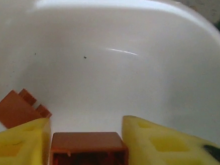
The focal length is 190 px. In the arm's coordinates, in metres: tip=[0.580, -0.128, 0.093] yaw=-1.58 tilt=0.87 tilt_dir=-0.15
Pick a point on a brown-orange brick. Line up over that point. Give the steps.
Brown-orange brick: at (88, 150)
Going straight down, the gripper lands at: (86, 126)
Gap right in the image ~ -0.002 m
Gap up in the image ~ -0.009 m
Image right, in the arm's axes = (cos(yaw), sin(yaw)) = (cos(-1.58), sin(-1.58)) = (-0.009, -1.000)
Image up, in the arm's axes = (-sin(yaw), cos(yaw)) = (1.000, -0.009)
Move = gap right * image right + gap up * image up = -0.002 * (-0.009, -1.000) + (-0.009) * (1.000, -0.009) = (-0.009, 0.002) m
Goal = tip + move = (0.580, -0.128) + (-0.009, 0.002) = (0.571, -0.126) m
Length of the move = sqrt((-0.009)**2 + 0.002**2) = 0.009 m
Already lined up (within 0.02 m)? 0.009 < 0.02, so yes
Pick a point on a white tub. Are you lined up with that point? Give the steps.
White tub: at (86, 35)
Going straight down, the gripper lands at: (86, 126)
Gap right in the image ~ 0.008 m
Gap up in the image ~ 0.073 m
Image right, in the arm's axes = (cos(yaw), sin(yaw)) = (cos(-1.58), sin(-1.58)) = (-0.009, -1.000)
Image up, in the arm's axes = (-sin(yaw), cos(yaw)) = (1.000, -0.009)
Move = gap right * image right + gap up * image up = 0.008 * (-0.009, -1.000) + 0.073 * (1.000, -0.009) = (0.073, -0.009) m
Goal = tip + move = (0.580, -0.128) + (0.073, -0.009) = (0.653, -0.137) m
Length of the move = sqrt(0.073**2 + (-0.009)**2) = 0.074 m
Lined up (within 0.02 m)? 0.074 >= 0.02, so no
